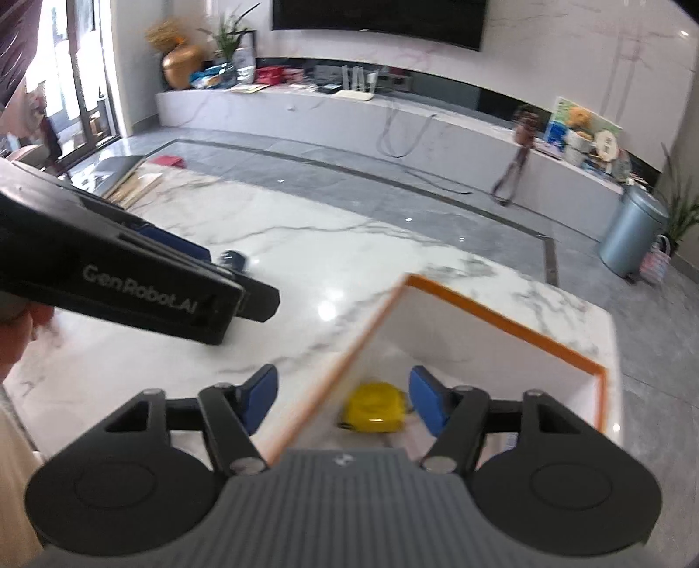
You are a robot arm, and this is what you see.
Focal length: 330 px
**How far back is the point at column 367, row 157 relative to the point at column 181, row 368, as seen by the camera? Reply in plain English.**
Looks like 1288mm.

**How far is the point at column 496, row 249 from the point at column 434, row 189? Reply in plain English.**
roughly 447mm

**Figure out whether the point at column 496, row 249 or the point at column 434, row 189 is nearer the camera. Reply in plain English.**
the point at column 496, row 249

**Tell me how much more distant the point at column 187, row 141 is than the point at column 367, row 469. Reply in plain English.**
1757mm more distance.

